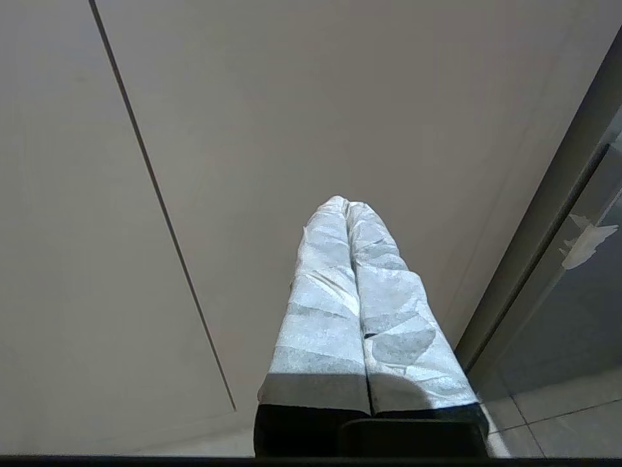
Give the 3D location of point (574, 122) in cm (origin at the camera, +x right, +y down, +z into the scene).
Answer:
(36.0, -15.1, 57.3)

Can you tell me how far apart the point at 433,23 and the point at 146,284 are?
490 mm

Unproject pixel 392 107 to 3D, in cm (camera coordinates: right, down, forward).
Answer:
(9.4, -14.4, 48.2)

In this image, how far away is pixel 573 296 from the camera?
70.1 centimetres

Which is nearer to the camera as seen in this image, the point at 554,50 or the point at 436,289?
the point at 554,50

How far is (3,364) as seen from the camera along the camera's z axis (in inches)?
25.96

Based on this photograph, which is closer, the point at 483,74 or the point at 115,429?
the point at 483,74

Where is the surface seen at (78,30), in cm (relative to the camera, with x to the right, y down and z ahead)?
(-20.1, -17.5, 36.2)

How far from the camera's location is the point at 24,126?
16.07 inches

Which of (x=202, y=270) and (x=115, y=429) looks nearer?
(x=202, y=270)

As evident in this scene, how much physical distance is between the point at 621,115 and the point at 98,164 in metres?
0.632

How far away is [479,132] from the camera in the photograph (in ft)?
1.755

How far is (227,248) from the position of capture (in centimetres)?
58.4

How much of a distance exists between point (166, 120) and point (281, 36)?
144 mm

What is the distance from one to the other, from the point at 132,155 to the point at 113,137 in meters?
0.028

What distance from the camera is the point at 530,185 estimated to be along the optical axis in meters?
0.625

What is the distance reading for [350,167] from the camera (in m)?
0.530

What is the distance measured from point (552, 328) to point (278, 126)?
635 mm

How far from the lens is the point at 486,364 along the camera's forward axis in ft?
2.953

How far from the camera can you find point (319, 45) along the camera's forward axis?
41.6 centimetres

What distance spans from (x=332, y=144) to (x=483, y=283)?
46.4cm
